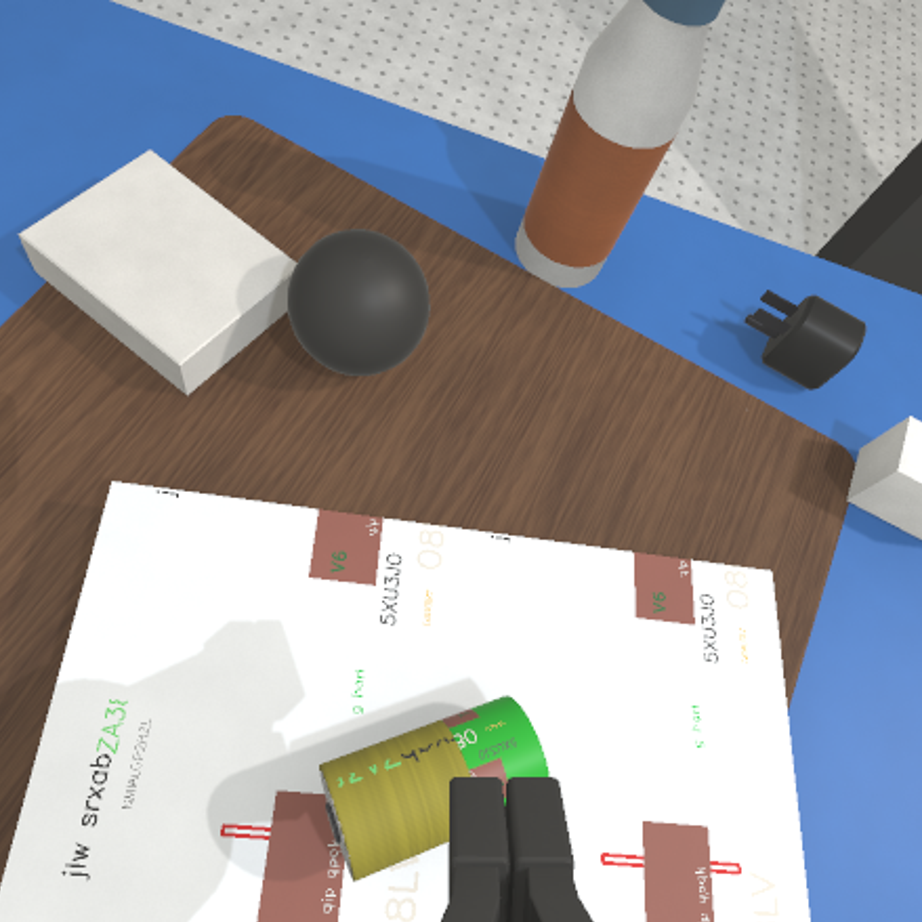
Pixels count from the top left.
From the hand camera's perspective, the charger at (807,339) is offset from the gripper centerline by 35 millimetres up.
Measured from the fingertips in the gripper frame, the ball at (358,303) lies 42 millimetres to the left, 59 millimetres up and 186 millimetres forward.
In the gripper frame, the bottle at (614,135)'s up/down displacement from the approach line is 116 millimetres up.
